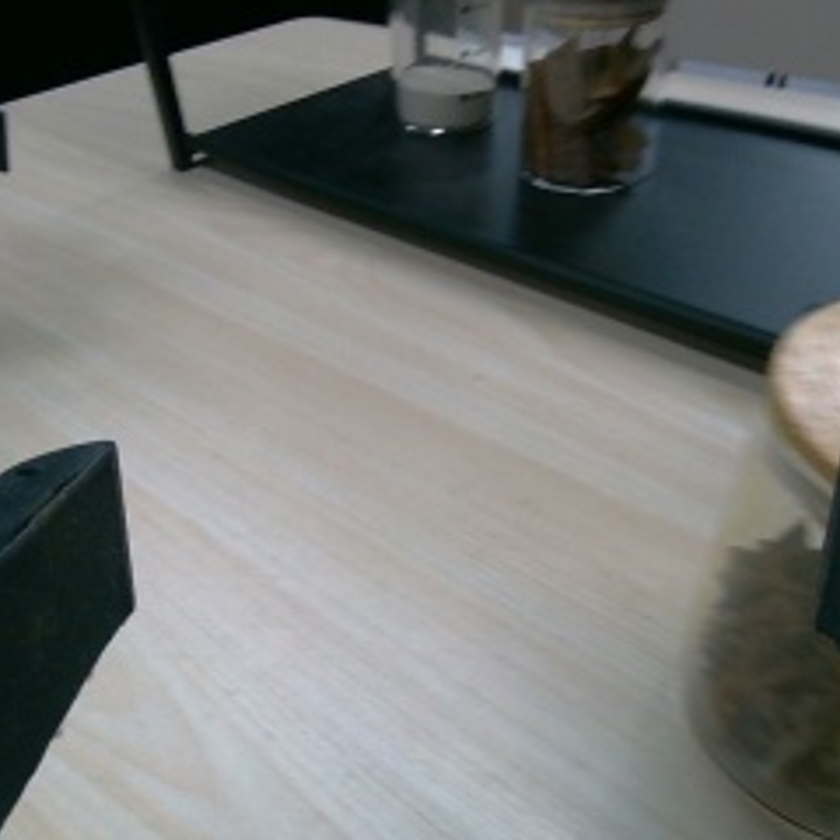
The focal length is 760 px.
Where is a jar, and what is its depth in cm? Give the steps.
Position in the image: (593, 47)
Edge pixels: (526, 96), (642, 96)
Apparent size = 642 - 526 = 116 px
Physical size ≈ 5.0 cm
Depth = focal length * physical size / apparent size = 760 * 5.0 / 116 = 32.8 cm
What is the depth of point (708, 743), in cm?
16.0
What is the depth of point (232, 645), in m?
0.19
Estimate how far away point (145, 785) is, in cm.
16.2
